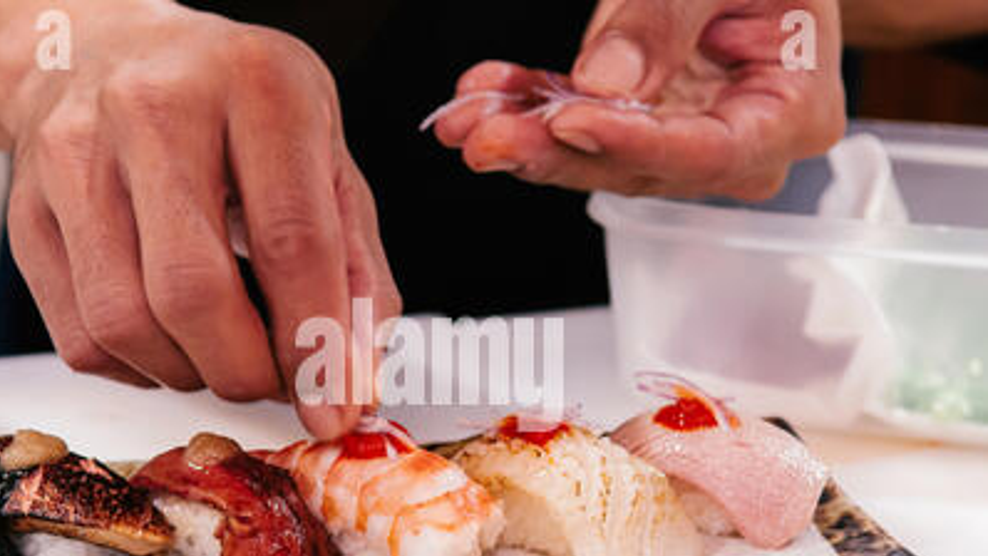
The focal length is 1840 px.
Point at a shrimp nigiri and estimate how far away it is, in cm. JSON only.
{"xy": [395, 502], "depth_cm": 45.5}
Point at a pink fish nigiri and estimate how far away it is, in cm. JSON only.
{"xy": [726, 465], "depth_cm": 47.4}
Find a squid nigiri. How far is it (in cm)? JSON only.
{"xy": [579, 497], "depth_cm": 45.4}
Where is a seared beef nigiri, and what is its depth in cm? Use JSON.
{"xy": [244, 520], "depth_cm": 44.7}
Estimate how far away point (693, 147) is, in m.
0.53
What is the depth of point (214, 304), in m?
0.43
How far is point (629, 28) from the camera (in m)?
0.51
